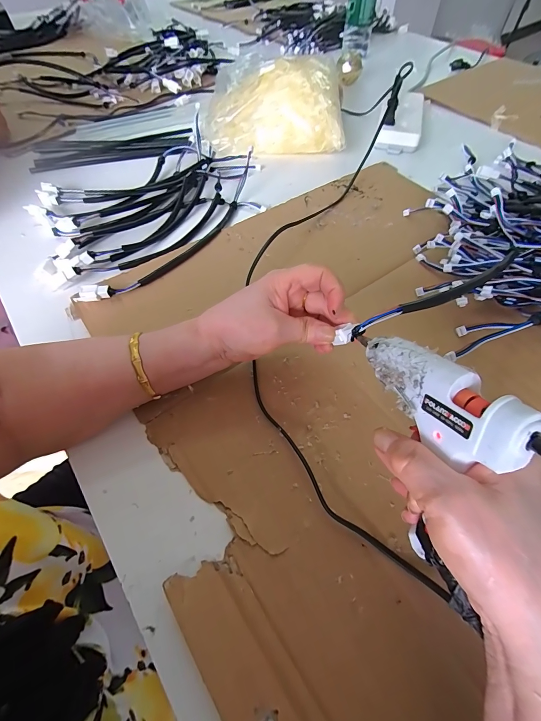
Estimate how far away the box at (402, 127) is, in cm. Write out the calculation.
Opposite edges: (412, 92), (394, 153)
Real span ≈ 11.6 cm
Apparent span = √((412 - 394)² + (153 - 92)²) = 64 px
Focal length ≈ 320 px
Distance from the camera = focal length · real span / apparent span = 320 · 11.6 / 64 = 58.0 cm
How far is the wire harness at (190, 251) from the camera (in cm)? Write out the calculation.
Opposite edges: (72, 300), (245, 180)
Real span ≈ 26.9 cm
Apparent span = √((245 - 72)² + (300 - 180)²) = 211 px
Distance from the camera = focal length · real span / apparent span = 320 · 26.9 / 211 = 40.8 cm
